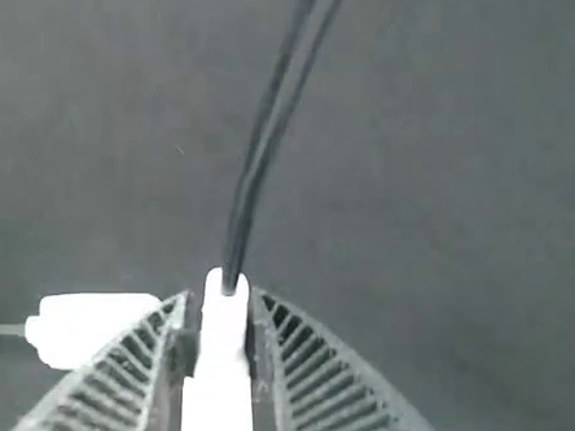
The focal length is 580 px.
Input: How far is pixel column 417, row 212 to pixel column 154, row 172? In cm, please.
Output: Roughly 13.1 centimetres.
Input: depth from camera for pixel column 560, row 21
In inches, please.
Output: The depth is 12.5 inches.
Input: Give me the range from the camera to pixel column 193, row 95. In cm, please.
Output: Maybe 29.8 centimetres.
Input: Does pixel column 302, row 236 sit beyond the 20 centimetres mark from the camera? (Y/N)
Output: Y.
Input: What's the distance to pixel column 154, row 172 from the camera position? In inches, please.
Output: 11.3 inches from the camera.
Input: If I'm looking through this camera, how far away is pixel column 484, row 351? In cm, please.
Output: About 27.2 centimetres.
